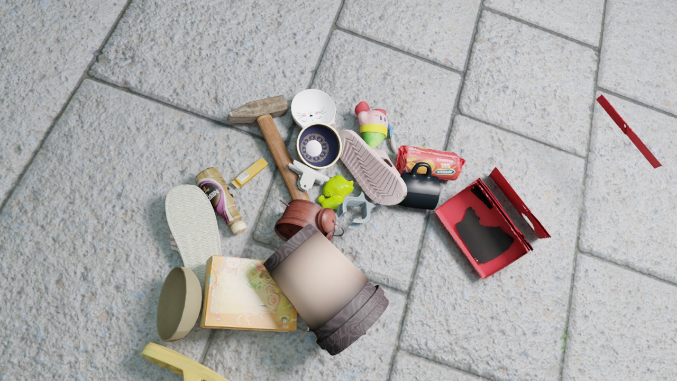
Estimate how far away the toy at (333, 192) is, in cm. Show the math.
Opposite edges: (346, 179), (322, 207)
Actual size ≈ 9.0 cm
Size in pixels = √((346 - 322)² + (207 - 179)²) = 37 px
Focal length ≈ 490 px
Depth = focal length × actual size / size in pixels = 490 × 9.0 / 37 = 119.2 cm
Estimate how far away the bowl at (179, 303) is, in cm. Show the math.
Opposite edges: (184, 266), (169, 341)
Actual size ≈ 15.8 cm
Size in pixels = √((184 - 169)² + (341 - 266)²) = 76 px
Depth = focal length × actual size / size in pixels = 490 × 15.8 / 76 = 101.9 cm
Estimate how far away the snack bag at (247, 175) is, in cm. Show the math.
Opposite edges: (234, 186), (265, 160)
Actual size ≈ 9.9 cm
Size in pixels = √((265 - 234)² + (186 - 160)²) = 40 px
Depth = focal length × actual size / size in pixels = 490 × 9.9 / 40 = 121.3 cm
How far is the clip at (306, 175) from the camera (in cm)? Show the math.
Opposite edges: (288, 164), (324, 182)
Actual size ≈ 9.7 cm
Size in pixels = √((324 - 288)² + (182 - 164)²) = 40 px
Depth = focal length × actual size / size in pixels = 490 × 9.7 / 40 = 118.8 cm
